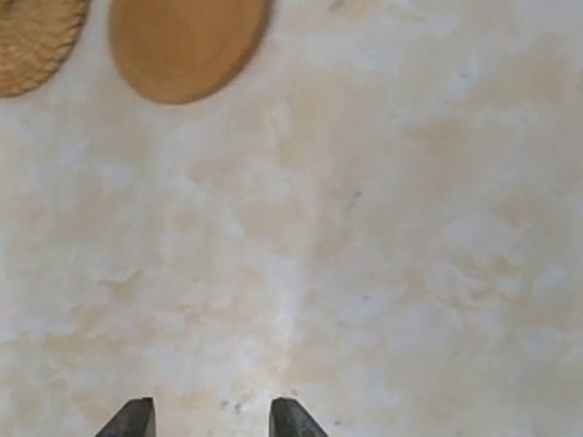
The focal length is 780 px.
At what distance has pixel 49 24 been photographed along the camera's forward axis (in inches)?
16.16

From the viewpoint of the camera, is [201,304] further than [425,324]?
Yes

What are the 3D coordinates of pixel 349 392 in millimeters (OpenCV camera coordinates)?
(22, 69, 306)

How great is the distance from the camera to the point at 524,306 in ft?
0.921

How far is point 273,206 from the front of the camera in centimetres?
33.6

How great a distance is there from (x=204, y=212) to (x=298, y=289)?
0.060 metres

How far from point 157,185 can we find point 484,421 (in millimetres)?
182

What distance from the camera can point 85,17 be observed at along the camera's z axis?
0.406 metres

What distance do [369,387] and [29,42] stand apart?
0.258m

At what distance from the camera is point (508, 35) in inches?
11.83

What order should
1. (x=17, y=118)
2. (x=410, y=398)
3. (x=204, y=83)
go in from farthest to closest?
(x=17, y=118)
(x=204, y=83)
(x=410, y=398)

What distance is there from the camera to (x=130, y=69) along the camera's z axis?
0.378 metres

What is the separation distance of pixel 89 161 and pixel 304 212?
4.97 inches

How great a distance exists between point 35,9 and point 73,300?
0.157 m

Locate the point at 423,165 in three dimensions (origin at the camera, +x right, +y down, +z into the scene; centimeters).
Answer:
(5.0, -2.0, 30.7)

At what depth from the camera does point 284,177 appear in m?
0.335

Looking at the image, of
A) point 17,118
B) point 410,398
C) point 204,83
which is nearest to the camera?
point 410,398

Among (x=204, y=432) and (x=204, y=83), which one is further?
(x=204, y=83)

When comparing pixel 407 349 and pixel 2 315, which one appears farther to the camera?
pixel 2 315

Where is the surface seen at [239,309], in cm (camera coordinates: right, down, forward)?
(-2.3, 4.0, 33.5)

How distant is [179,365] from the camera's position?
1.135 feet

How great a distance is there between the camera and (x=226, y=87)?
0.357 meters
